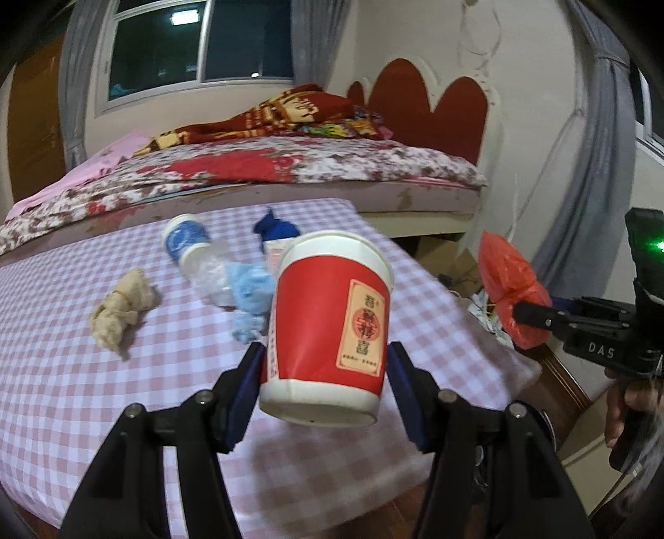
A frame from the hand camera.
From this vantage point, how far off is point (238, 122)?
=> approx. 124.1 cm
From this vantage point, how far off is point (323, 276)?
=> approx. 10.7 cm
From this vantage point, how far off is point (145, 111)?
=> approx. 118.0 cm
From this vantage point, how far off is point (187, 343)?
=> approx. 22.1 cm
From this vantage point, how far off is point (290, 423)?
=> approx. 16.9 cm
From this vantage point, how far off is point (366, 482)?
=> approx. 13.3 cm
